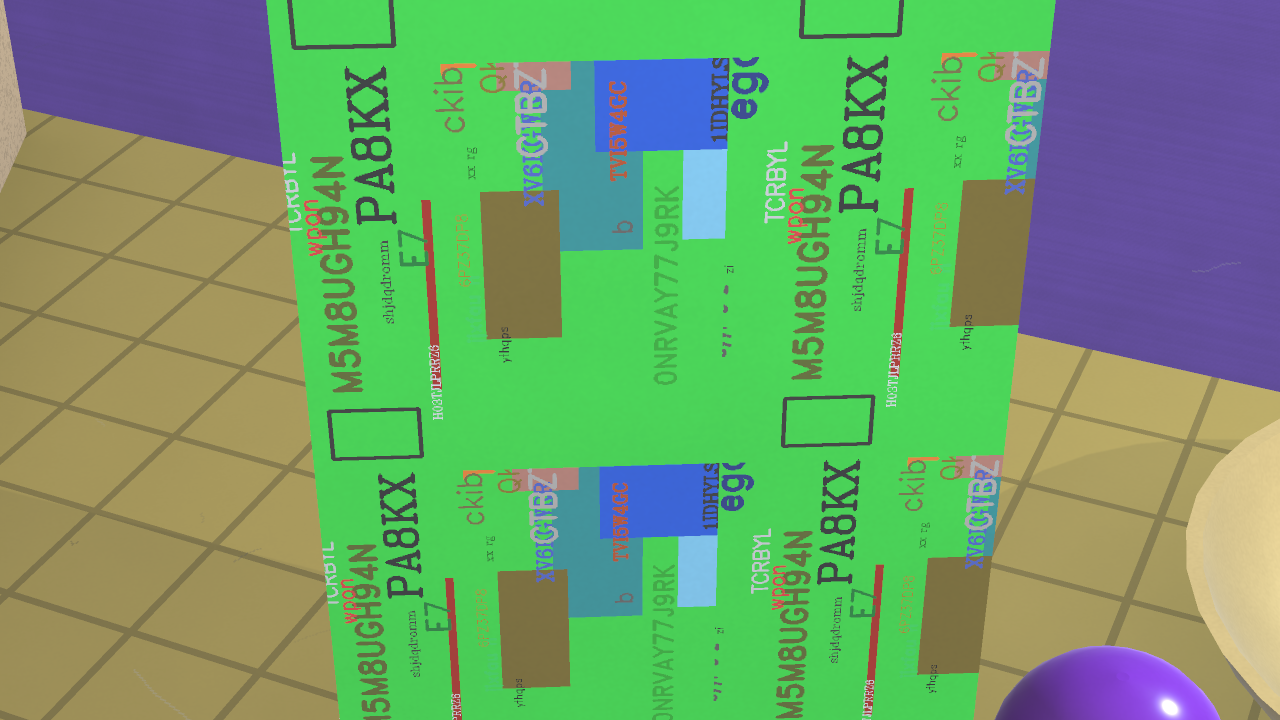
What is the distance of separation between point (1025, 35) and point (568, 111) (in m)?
0.055

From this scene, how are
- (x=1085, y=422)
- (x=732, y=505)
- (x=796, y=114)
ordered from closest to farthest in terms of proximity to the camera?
(x=796, y=114), (x=732, y=505), (x=1085, y=422)

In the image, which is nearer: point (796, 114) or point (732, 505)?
point (796, 114)

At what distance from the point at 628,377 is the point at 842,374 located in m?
0.028

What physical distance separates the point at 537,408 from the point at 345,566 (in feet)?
0.121

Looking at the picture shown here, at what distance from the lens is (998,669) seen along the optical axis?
409 mm

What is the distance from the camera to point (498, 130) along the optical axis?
0.860ft

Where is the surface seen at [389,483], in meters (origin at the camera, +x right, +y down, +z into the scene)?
(-0.033, 0.016, 0.290)

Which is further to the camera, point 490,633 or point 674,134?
point 490,633

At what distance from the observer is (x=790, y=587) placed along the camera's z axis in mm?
304

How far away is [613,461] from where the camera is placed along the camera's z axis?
29.0 centimetres

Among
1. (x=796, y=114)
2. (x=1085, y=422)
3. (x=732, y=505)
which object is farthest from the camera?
(x=1085, y=422)

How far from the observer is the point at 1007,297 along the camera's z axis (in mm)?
279

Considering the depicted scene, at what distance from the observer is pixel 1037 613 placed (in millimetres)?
422

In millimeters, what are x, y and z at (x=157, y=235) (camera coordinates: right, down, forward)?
(-120, -31, 542)

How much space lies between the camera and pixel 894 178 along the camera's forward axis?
0.269m

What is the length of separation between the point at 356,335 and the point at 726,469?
0.173ft

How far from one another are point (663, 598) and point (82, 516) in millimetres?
186

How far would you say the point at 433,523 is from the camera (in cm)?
29.5

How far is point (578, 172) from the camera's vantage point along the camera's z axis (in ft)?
0.872

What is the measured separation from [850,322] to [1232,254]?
59.7cm

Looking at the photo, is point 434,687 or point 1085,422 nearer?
point 434,687

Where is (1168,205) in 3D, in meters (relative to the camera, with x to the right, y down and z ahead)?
(0.204, -0.060, 0.842)
